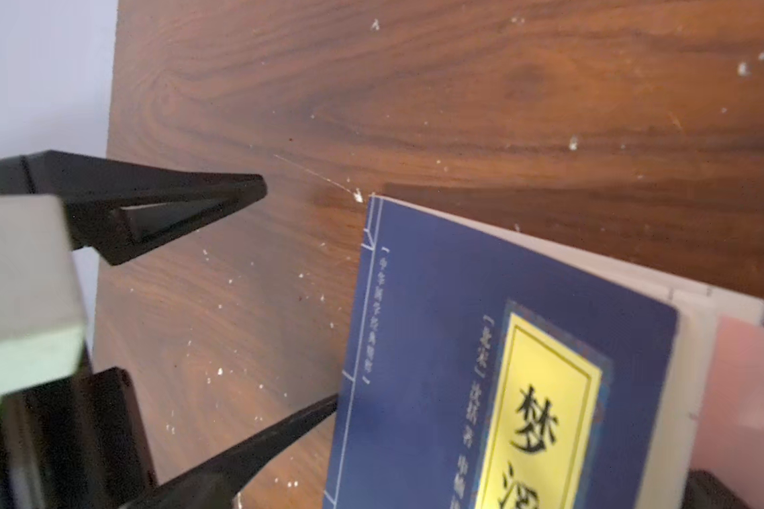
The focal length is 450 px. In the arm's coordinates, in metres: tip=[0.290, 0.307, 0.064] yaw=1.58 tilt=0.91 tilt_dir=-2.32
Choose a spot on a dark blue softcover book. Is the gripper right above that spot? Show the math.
Dark blue softcover book: at (507, 361)
Where the gripper would land: (505, 450)
Error right in the picture ≈ 0.000 m
Error up in the picture ≈ 0.021 m
Picture right, in the arm's axes = (cos(yaw), sin(yaw)) = (cos(1.58), sin(1.58)) = (-0.009, 1.000)
Picture up, in the arm's axes = (-sin(yaw), cos(yaw)) = (-1.000, -0.009)
Move = error right · picture right + error up · picture up = 0.000 · (-0.009, 1.000) + 0.021 · (-1.000, -0.009) = (-0.021, 0.000) m
Goal = tip + move = (0.290, 0.307) + (-0.021, 0.000) = (0.269, 0.307) m
Distance to move = √((-0.021)² + 0.000²) = 0.021 m
Lined up (within 0.02 m)? 0.021 ≥ 0.02, so no
